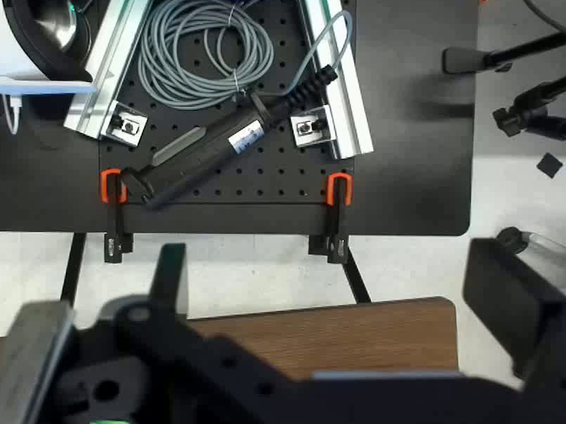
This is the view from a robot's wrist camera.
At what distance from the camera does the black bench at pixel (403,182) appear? Roughly 68.9 cm
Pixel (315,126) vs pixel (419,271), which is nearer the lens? Pixel (315,126)
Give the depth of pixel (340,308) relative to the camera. Roughly 70.5 cm
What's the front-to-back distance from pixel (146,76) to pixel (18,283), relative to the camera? Roughly 67.1 cm
